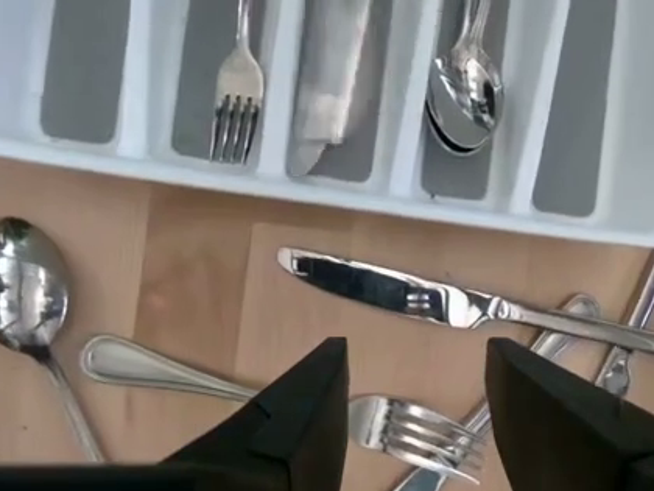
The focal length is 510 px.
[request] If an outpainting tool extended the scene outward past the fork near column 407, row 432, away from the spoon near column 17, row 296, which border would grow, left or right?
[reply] Right
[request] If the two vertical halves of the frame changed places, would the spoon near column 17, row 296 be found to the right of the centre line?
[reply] Yes
